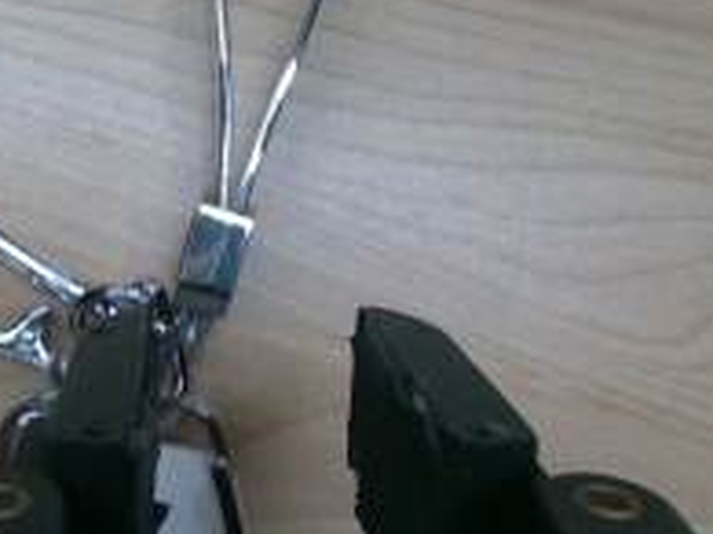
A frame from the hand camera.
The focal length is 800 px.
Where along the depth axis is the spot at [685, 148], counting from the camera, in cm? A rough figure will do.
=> Estimated at 16 cm.
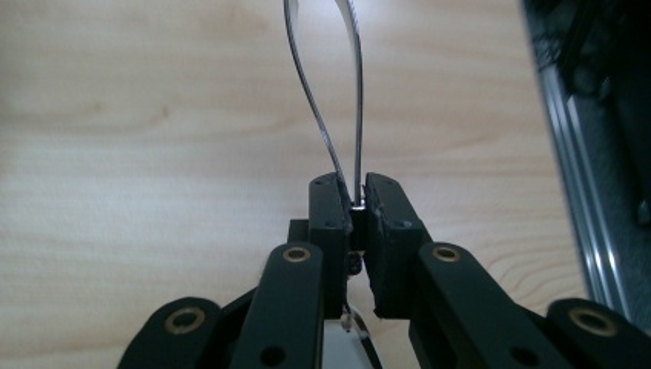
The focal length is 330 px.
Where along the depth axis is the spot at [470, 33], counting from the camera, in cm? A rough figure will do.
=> Estimated at 21 cm.
